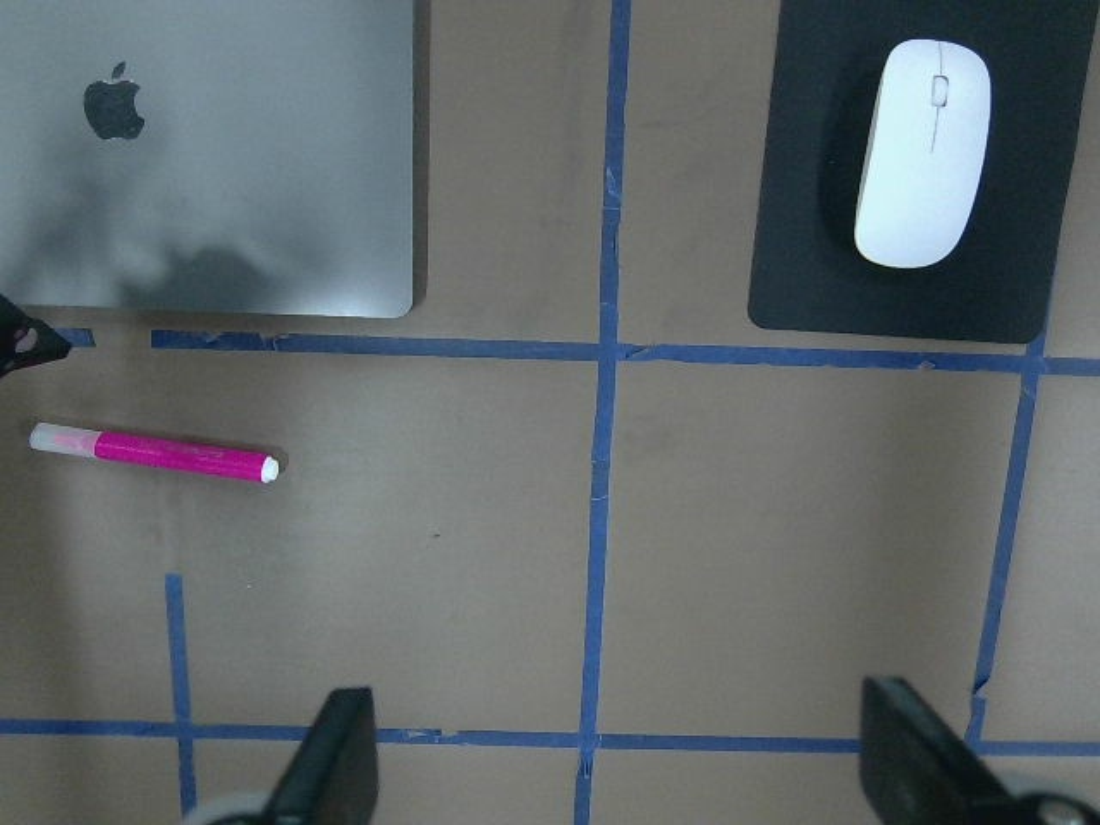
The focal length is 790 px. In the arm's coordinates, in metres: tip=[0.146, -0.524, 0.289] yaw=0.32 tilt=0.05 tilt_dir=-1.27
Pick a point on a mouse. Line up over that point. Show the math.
Mouse: at (930, 121)
Going straight down, the gripper lands at: (577, 443)
Error right in the picture ≈ 0.177 m
Error up in the picture ≈ 0.166 m
Picture right, in the arm's axes = (cos(yaw), sin(yaw)) = (cos(0.32), sin(0.32)) = (0.949, 0.315)
Picture up, in the arm's axes = (-sin(yaw), cos(yaw)) = (-0.315, 0.949)
Move = error right × picture right + error up × picture up = 0.177 × (0.949, 0.315) + 0.166 × (-0.315, 0.949) = (0.116, 0.213) m
Goal = tip + move = (0.146, -0.524) + (0.116, 0.213) = (0.262, -0.311) m
Distance to move = √(0.116² + 0.213²) = 0.243 m
Lined up to begin with (within 0.02 m)? 0.243 ≥ 0.02, so no
